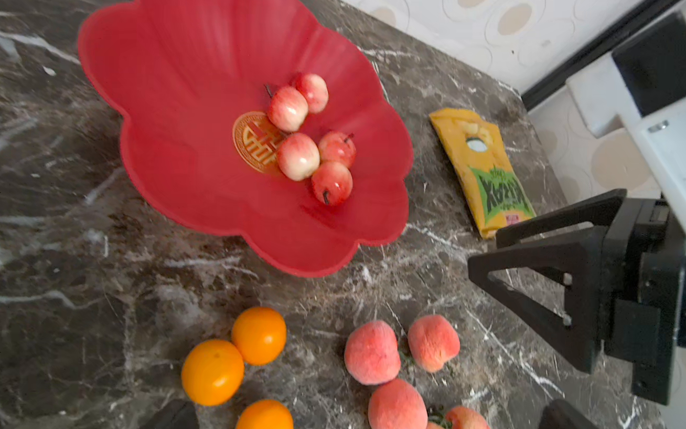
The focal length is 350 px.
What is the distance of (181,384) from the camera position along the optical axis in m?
0.212

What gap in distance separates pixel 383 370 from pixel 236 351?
0.329 ft

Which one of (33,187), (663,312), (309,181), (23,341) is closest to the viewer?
(663,312)

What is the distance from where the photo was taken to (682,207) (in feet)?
0.448

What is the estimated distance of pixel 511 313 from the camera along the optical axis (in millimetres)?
413

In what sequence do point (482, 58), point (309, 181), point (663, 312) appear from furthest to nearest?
point (482, 58)
point (309, 181)
point (663, 312)

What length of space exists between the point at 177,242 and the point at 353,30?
36.1 cm

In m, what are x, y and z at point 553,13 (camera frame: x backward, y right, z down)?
(-0.601, 0.373, -0.331)

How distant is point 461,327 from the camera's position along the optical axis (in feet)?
1.171

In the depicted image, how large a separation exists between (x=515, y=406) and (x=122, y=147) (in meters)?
0.402

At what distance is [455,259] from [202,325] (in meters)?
0.276

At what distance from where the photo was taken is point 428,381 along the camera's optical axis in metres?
0.307

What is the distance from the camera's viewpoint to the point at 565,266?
6.69 inches

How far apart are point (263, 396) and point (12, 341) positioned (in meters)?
0.131

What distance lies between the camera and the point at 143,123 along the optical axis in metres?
0.226

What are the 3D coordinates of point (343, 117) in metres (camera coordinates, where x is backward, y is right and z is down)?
(-0.360, 0.002, -0.091)

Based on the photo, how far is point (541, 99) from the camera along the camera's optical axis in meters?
0.756

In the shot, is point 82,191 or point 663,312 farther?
point 82,191

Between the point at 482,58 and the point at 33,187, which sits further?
the point at 482,58

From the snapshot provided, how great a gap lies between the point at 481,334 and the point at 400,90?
0.307m

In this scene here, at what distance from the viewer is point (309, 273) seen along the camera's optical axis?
0.744 ft

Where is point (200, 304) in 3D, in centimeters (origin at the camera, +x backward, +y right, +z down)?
(-23.5, -9.2, 5.5)

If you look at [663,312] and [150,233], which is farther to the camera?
[150,233]
